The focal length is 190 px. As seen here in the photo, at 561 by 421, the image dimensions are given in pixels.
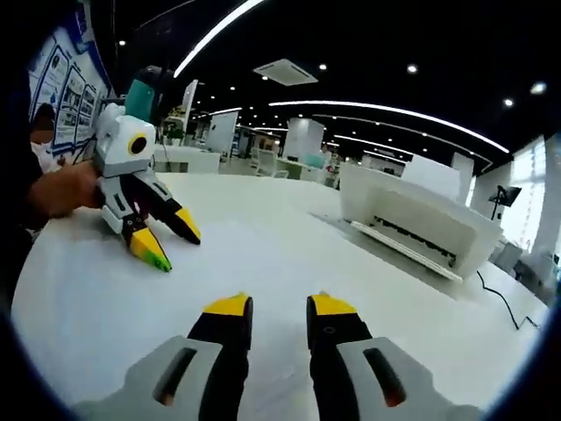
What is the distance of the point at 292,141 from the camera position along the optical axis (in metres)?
5.160

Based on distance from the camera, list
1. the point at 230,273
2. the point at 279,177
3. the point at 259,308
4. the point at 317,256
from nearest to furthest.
1. the point at 259,308
2. the point at 230,273
3. the point at 317,256
4. the point at 279,177

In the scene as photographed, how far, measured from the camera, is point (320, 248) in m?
0.282

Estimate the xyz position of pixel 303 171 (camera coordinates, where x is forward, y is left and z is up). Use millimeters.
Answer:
(3695, -501, 858)

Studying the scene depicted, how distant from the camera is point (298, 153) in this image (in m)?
5.234

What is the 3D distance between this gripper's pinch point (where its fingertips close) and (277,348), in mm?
49

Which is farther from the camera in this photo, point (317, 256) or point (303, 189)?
point (303, 189)

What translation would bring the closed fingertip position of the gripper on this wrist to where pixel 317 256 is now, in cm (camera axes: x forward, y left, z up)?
(13.0, -4.4, -0.7)

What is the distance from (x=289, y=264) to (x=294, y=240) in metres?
0.071

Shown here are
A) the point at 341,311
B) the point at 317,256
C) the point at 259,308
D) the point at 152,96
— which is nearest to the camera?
the point at 341,311

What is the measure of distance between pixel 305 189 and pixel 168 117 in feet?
10.589

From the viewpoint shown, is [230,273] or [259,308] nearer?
[259,308]

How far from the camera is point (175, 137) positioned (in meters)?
2.599

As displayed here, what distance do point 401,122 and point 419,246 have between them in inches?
199.67

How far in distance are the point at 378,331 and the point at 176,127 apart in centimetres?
358.9

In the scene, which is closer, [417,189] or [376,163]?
[417,189]

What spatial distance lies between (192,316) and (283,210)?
0.336m

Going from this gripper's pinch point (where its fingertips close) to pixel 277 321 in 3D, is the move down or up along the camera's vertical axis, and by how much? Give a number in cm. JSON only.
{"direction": "down", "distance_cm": 3.4}

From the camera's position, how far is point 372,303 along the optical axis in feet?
0.566

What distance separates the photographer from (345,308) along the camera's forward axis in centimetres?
8.4

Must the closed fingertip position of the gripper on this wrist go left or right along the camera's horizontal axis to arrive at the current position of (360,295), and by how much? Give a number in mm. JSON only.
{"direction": "right", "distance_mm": 83}

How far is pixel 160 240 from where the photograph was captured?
0.647 ft

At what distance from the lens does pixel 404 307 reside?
0.542 feet

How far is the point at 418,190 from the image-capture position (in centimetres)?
27.7

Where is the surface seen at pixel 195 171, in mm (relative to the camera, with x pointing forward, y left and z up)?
(1890, 935, 471)

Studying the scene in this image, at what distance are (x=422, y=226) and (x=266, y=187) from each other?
0.509 metres

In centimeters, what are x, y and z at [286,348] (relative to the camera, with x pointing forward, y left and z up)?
(10.9, -0.5, -9.9)
